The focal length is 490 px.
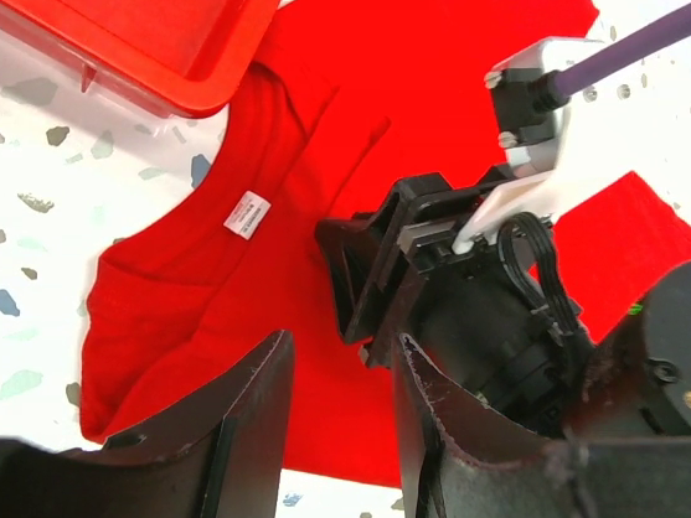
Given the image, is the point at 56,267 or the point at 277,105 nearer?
the point at 56,267

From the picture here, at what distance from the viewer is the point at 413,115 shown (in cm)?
35.9

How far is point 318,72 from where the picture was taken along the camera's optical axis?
0.324 meters

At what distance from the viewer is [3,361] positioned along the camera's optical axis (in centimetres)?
24.1

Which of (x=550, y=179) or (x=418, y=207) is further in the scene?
(x=418, y=207)

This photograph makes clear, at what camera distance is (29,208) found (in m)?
0.249

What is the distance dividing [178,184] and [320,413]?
0.169m

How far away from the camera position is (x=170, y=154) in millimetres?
283

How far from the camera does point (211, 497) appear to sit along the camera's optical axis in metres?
0.068

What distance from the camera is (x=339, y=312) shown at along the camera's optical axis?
10.18 inches

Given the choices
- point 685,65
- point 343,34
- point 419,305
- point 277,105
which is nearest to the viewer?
point 419,305

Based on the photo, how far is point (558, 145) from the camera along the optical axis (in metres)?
0.146

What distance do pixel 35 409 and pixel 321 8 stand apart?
0.296 m

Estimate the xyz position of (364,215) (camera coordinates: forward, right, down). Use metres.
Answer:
(0.283, 0.011, -0.026)

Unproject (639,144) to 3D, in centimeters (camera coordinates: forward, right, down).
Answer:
(15.9, 10.0, -3.9)

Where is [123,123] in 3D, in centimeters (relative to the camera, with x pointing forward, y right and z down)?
(27.1, -12.2, -7.5)

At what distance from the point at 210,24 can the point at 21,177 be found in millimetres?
137

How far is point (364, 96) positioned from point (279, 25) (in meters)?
0.071

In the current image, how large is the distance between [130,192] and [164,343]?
86 mm

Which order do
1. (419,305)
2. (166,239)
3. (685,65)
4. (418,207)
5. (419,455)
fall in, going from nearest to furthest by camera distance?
(419,455) → (418,207) → (419,305) → (166,239) → (685,65)

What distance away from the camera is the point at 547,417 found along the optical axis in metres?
0.163

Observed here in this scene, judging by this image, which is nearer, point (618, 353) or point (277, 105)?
point (618, 353)

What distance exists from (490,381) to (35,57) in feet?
0.885
